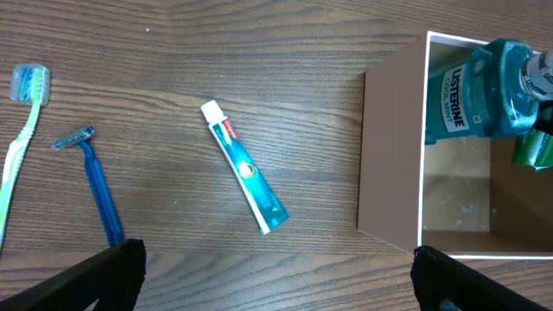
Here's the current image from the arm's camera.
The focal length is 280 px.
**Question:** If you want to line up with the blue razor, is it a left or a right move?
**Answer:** left

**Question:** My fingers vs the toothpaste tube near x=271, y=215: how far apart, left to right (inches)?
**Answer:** 0.2 left

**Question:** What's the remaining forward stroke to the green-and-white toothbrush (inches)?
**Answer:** 7.0

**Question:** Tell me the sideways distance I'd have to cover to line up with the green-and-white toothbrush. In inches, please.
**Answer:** 8.7 left

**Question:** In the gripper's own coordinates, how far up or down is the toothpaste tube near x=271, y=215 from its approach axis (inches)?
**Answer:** 4.3 down

